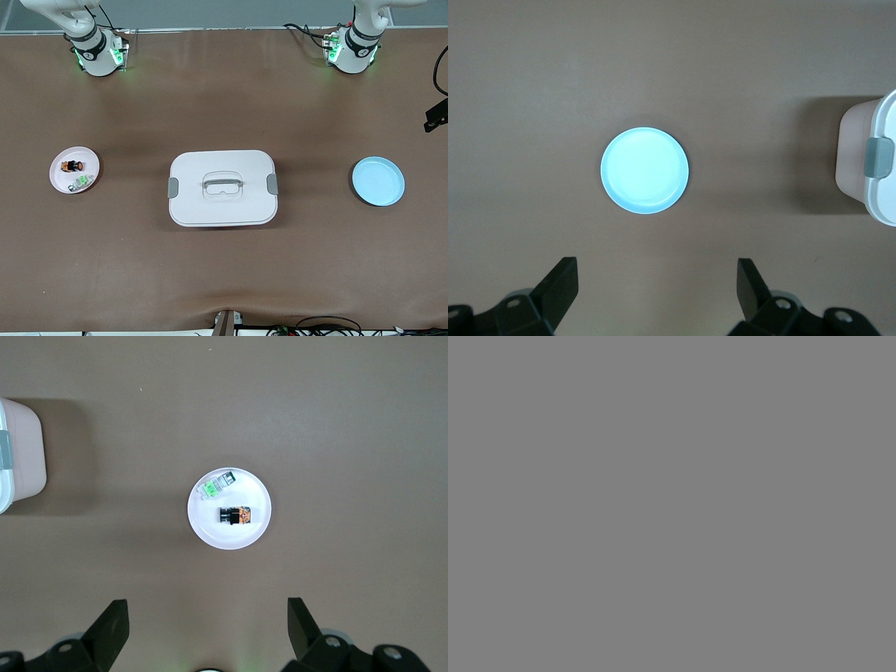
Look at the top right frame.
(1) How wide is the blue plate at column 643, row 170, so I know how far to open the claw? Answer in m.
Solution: Probably around 0.190 m.
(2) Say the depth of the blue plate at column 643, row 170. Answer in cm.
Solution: Roughly 59.1 cm.
